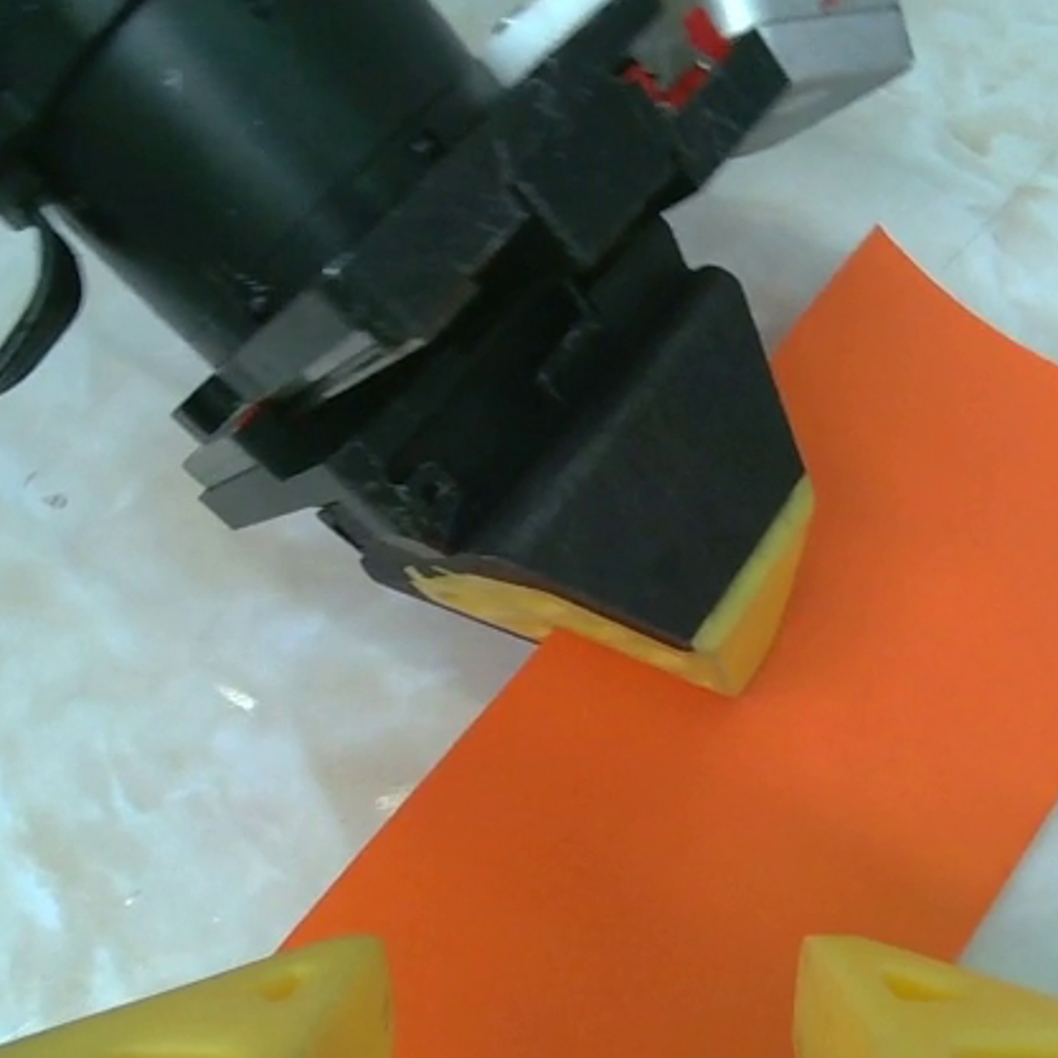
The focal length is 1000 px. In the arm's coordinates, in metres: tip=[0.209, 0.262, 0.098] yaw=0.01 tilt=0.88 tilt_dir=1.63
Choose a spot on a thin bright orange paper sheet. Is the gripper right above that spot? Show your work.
Thin bright orange paper sheet: pixel (597, 894)
Where the gripper would land: (621, 1018)
Error right in the image ≈ -0.005 m
Error up in the image ≈ 0.021 m
Image right, in the arm's axes = (cos(yaw), sin(yaw)) = (cos(0.01), sin(0.01)) = (1.000, 0.010)
Image up, in the arm's axes = (-sin(yaw), cos(yaw)) = (-0.010, 1.000)
Move = error right · image right + error up · image up = -0.005 · (1.000, 0.010) + 0.021 · (-0.010, 1.000) = (-0.005, 0.021) m
Target = tip + move = (0.209, 0.262) + (-0.005, 0.021) = (0.204, 0.283) m
Distance to move = √((-0.005)² + 0.021²) = 0.022 m
Lined up (within 0.02 m)? 0.022 ≥ 0.02, so no
